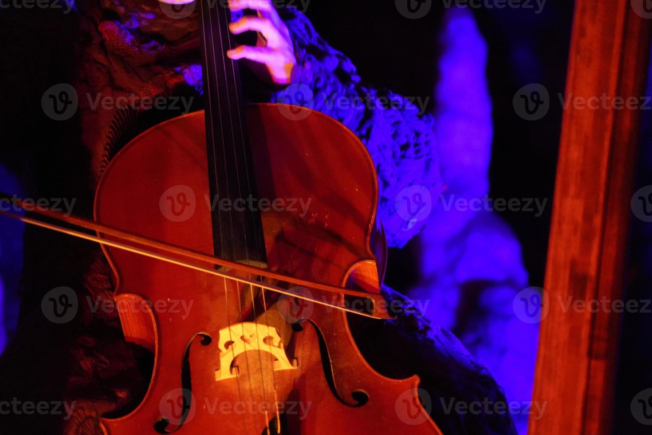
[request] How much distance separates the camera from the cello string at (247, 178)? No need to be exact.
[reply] about 69 cm
